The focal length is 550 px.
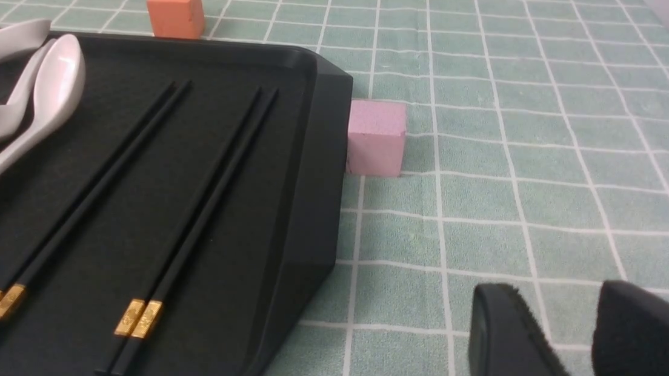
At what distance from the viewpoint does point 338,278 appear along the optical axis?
0.985ft

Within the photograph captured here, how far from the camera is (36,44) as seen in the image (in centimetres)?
44.6

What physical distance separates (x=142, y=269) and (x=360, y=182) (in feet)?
0.473

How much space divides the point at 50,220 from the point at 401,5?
15.72 inches

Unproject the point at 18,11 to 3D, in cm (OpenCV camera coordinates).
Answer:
(-33.1, -18.5, 58.0)

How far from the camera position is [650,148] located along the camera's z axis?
1.299 ft

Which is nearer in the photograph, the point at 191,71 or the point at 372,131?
the point at 372,131

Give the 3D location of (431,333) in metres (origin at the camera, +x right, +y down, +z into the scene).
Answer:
(0.048, 0.073, 0.273)

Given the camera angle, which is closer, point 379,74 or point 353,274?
point 353,274

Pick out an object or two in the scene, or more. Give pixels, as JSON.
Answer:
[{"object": "tray", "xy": [300, 146]}]

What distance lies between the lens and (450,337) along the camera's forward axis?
10.68 inches

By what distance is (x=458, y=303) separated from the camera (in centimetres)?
28.8

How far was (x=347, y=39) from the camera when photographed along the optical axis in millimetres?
518

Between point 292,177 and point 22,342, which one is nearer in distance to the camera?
point 22,342

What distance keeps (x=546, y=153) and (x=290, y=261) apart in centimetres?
21.7

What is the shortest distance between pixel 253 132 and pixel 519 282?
20.5 cm

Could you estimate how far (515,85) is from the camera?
0.458 meters

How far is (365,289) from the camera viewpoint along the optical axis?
29.5 cm
